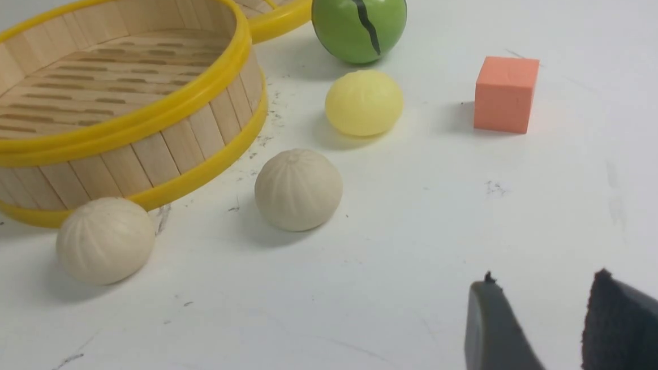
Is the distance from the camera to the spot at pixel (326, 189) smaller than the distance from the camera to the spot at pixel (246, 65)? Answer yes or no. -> yes
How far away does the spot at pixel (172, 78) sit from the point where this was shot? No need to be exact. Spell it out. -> forty centimetres
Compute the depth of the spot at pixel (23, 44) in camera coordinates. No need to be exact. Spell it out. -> forty-three centimetres
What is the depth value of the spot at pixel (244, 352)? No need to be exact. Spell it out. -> twenty-five centimetres
